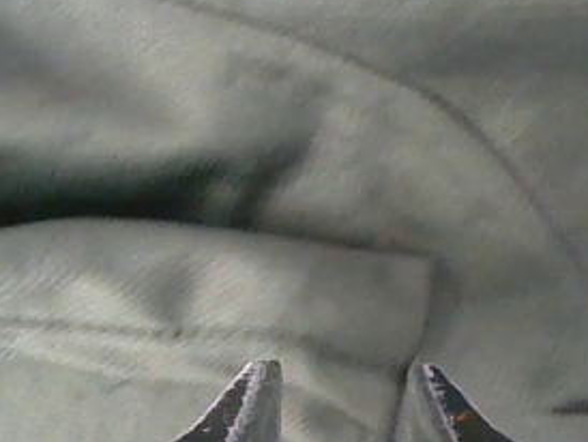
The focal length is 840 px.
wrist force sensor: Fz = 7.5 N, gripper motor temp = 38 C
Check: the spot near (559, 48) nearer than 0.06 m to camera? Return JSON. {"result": false}
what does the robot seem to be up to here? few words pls handling a piece of cloth
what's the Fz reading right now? Fz is reading 7.5 N.
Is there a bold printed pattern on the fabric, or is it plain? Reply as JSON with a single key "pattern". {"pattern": "plain"}
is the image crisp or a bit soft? a bit soft and grainy
